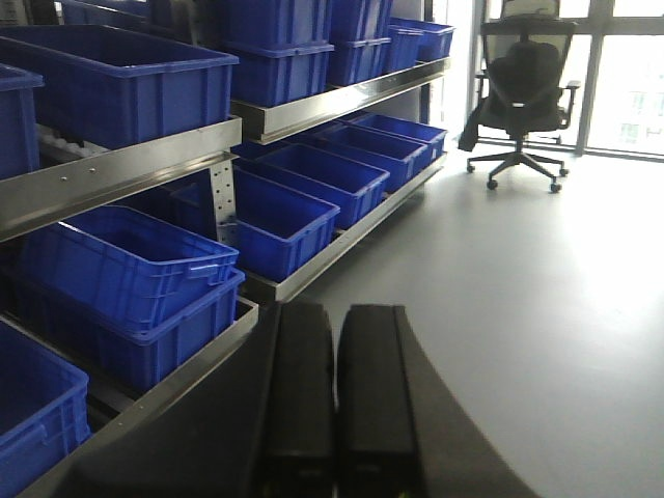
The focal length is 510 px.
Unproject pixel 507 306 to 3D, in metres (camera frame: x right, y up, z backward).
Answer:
(0.681, -0.300, -1.878)

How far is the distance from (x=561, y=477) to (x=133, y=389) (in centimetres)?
100.7

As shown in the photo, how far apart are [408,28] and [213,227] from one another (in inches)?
64.66

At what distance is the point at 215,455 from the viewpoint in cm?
6.6

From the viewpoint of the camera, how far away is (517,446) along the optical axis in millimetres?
1274

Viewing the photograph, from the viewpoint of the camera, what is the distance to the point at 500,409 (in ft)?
4.57

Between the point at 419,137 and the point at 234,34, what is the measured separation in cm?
180.2

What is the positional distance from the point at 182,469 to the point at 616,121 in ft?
13.99

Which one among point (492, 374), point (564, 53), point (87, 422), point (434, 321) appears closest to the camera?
point (87, 422)

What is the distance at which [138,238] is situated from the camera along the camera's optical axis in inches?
58.19

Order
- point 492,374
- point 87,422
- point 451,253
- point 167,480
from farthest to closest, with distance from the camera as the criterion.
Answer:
point 451,253, point 492,374, point 87,422, point 167,480

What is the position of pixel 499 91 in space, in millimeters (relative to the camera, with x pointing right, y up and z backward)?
(1032, 769, -2987)

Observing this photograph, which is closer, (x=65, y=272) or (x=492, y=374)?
(x=65, y=272)

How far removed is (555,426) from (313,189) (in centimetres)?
113.7

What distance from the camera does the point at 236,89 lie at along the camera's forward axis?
143.9 cm

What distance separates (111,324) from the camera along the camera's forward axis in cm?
111.9

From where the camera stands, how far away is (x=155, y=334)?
110.0 cm

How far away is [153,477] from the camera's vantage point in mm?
61

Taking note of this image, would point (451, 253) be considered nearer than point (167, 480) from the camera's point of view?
No

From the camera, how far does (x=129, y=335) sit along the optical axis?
3.589 ft

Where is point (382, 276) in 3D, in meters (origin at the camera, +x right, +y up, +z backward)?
(0.254, -0.217, -2.131)

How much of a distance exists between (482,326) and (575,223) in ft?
3.81

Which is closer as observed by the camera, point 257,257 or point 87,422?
point 87,422
